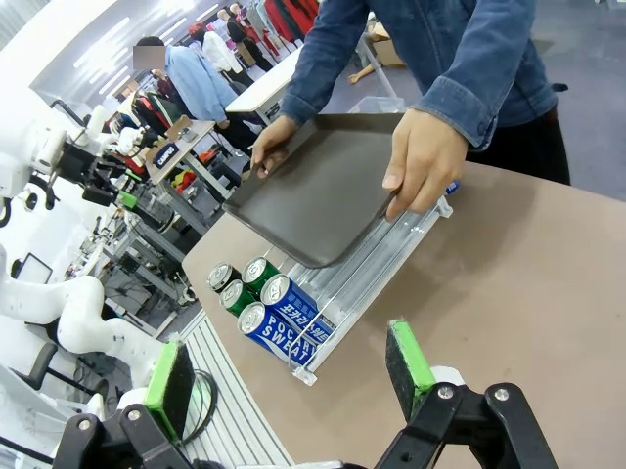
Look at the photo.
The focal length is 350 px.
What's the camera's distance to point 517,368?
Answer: 36.9 cm.
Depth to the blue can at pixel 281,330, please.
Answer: 50.2 cm.
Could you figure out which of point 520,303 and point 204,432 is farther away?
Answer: Point 204,432.
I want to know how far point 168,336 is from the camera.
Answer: 272.1 cm.
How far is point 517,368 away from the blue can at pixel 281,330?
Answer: 32.9 cm.
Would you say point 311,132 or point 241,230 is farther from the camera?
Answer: Point 241,230.
